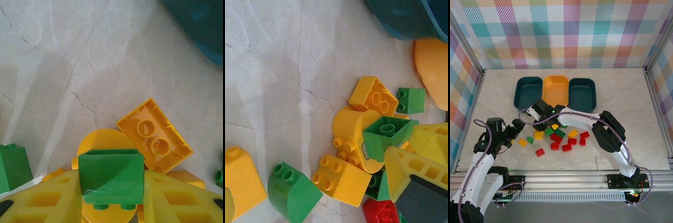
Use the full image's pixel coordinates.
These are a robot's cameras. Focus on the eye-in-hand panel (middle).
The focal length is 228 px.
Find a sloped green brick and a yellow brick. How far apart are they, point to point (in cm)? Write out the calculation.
Sloped green brick: at (293, 193), depth ~ 15.8 cm
Yellow brick: at (226, 175), depth ~ 14.2 cm
Offset in the image plane ~ 4.2 cm
Depth offset = 15.8 - 14.2 = 1.6 cm
Distance = sqrt(offset in the image plane**2 + depth offset**2) = sqrt(4.2**2 + 1.6**2) = 4.5 cm
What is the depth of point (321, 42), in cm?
19.7
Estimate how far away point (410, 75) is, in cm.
29.6
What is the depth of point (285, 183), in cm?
16.3
